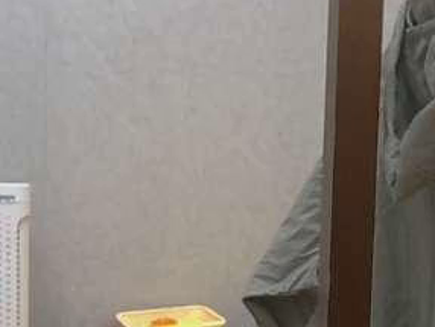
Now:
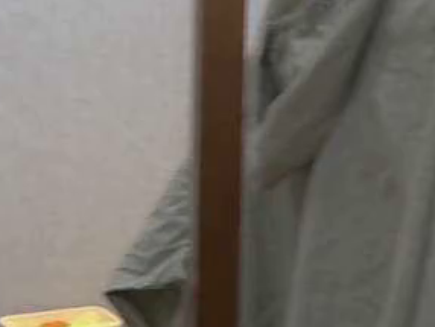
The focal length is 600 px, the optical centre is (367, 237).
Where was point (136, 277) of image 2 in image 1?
[270, 284]
